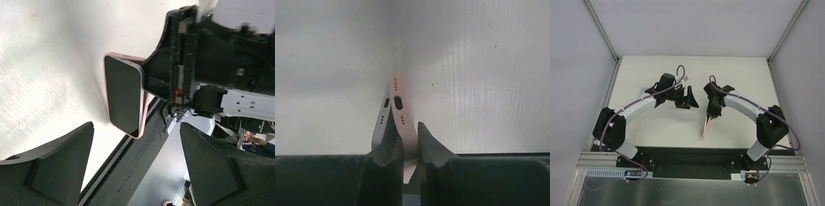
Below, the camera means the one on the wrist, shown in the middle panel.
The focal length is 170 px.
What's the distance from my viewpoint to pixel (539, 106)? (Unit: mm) 197
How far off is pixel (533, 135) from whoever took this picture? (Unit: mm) 230
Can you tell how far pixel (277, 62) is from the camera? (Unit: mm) 202
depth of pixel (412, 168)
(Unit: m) 0.117
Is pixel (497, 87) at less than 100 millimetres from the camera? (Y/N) N
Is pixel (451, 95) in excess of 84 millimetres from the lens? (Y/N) Y
